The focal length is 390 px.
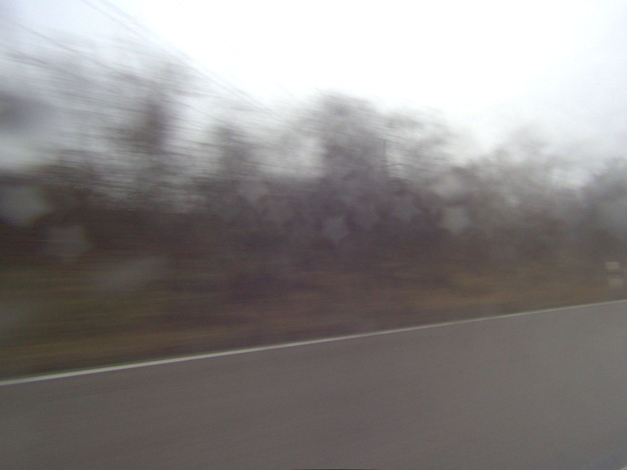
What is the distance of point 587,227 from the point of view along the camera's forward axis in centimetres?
1827

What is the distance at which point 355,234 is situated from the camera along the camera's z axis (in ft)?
38.7

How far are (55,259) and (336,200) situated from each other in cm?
702

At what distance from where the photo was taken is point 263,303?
339 inches

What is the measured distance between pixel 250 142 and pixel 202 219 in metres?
2.41

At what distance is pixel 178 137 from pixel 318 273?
5.00 metres

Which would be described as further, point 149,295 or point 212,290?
point 212,290

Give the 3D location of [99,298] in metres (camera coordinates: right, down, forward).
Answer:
(-3.98, 1.14, 7.48)

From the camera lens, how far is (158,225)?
9482 millimetres

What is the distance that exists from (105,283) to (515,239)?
46.7 ft

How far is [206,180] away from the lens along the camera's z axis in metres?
10.5

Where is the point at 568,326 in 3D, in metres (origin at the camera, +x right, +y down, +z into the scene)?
(4.59, 1.59, 6.65)

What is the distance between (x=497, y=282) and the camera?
12197 mm

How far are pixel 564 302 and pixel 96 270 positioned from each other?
10470 millimetres

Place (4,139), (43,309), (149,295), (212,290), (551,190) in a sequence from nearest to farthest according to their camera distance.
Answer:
(43,309), (149,295), (212,290), (4,139), (551,190)

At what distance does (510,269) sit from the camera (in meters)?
13.3

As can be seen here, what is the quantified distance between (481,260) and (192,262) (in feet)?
31.0

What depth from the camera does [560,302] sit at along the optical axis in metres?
9.18

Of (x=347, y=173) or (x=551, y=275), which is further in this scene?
(x=551, y=275)

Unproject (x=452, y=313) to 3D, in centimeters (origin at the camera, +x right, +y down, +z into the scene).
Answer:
(275, 150, 745)

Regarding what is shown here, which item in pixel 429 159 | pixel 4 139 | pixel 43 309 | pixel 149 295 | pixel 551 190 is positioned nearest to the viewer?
pixel 43 309

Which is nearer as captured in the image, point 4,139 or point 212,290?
point 212,290

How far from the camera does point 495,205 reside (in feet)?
48.8
